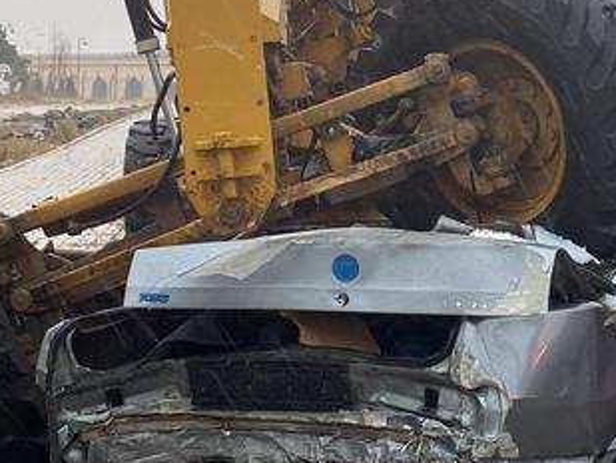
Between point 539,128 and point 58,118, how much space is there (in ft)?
126

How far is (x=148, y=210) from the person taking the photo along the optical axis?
5716 mm

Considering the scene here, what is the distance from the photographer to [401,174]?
5.05 meters

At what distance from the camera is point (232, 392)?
4248 mm

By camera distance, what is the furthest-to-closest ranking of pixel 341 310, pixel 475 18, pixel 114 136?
1. pixel 114 136
2. pixel 475 18
3. pixel 341 310

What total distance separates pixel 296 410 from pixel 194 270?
54cm

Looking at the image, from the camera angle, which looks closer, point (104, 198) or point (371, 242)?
point (371, 242)

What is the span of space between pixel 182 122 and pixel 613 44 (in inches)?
60.6

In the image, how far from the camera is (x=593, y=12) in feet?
15.4

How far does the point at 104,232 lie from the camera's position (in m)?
14.7

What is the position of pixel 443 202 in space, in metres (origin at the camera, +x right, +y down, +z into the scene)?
(0.53, -0.11, 5.27)

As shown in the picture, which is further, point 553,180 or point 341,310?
point 553,180

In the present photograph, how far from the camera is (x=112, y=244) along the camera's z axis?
18.4ft

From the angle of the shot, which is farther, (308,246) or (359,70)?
(359,70)

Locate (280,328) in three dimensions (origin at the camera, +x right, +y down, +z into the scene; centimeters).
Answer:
(-8, 31, 450)

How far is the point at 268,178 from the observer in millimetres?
4849

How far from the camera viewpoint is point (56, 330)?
452cm

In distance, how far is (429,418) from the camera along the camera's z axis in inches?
157

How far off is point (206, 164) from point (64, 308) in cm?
97

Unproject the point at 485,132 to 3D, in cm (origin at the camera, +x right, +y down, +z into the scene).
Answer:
(67, -37, 509)

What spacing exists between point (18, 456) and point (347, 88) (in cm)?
192

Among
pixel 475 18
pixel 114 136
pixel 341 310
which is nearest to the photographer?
pixel 341 310

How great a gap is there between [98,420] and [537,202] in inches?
70.4
